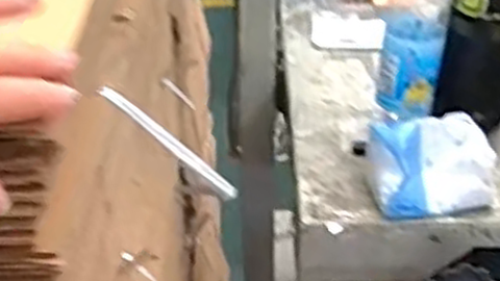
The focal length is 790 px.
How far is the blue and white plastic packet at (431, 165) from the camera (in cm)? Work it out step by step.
Endpoints: (366, 158), (497, 158)
Physical size ≈ 13.4 cm
Apparent size = 497 - 366 = 131 px
Depth = focal length · physical size / apparent size = 790 · 13.4 / 131 = 80.8 cm
